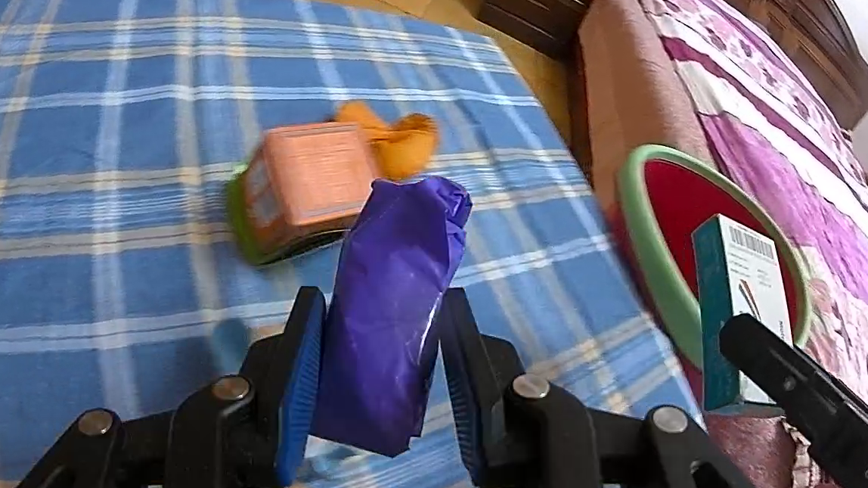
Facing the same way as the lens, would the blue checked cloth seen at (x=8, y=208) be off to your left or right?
left

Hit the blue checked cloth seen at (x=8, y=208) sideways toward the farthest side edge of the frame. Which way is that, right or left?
right

